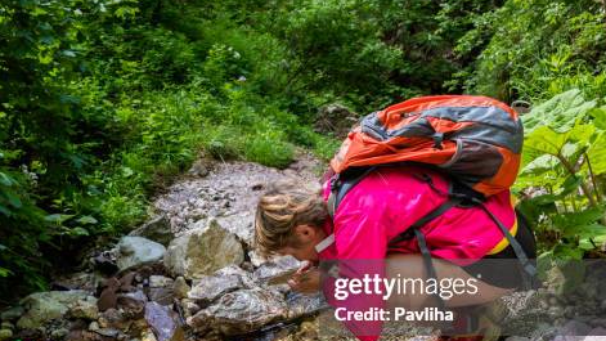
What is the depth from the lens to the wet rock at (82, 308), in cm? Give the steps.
Opposite edges: (69, 310), (98, 310)
Real span parallel to the image plane ≈ 23.4 cm
Span in pixels = 98 − 69 = 29 px
Focal length ≈ 550 px
Distance = focal length × real span / span in pixels = 550 × 23.4 / 29 = 443.8 cm
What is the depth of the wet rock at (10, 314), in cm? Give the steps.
Opposite edges: (1, 319), (23, 307)
Real span parallel to the image plane ≈ 20.1 cm
Span in pixels = √((23 − 1)² + (319 − 307)²) = 25 px
Distance = focal length × real span / span in pixels = 550 × 20.1 / 25 = 442.2 cm
